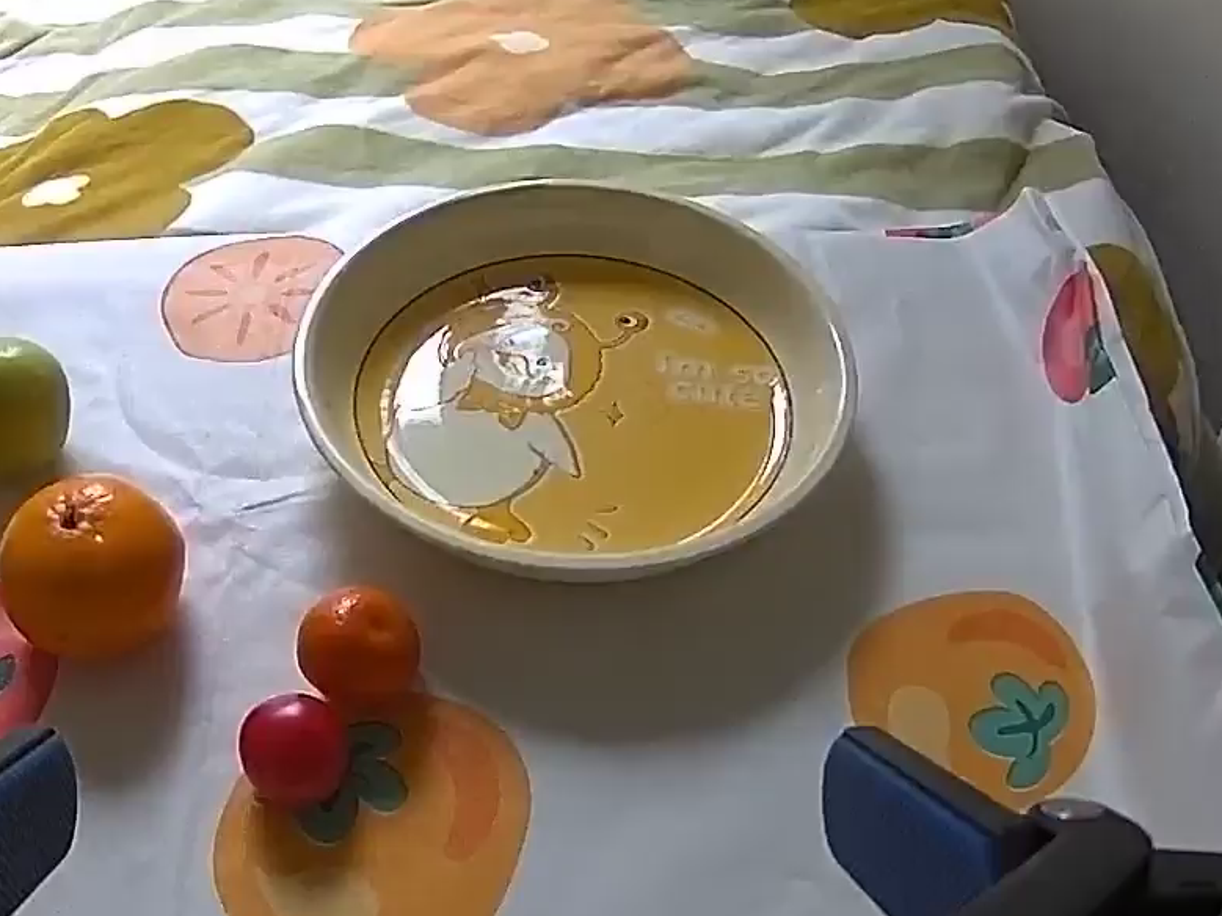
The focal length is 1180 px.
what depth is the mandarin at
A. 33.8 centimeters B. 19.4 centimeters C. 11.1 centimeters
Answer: A
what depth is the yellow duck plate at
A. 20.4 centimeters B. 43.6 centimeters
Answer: B
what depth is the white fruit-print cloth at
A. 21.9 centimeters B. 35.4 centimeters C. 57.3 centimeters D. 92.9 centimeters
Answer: B
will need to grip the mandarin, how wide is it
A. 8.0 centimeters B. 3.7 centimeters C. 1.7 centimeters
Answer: B
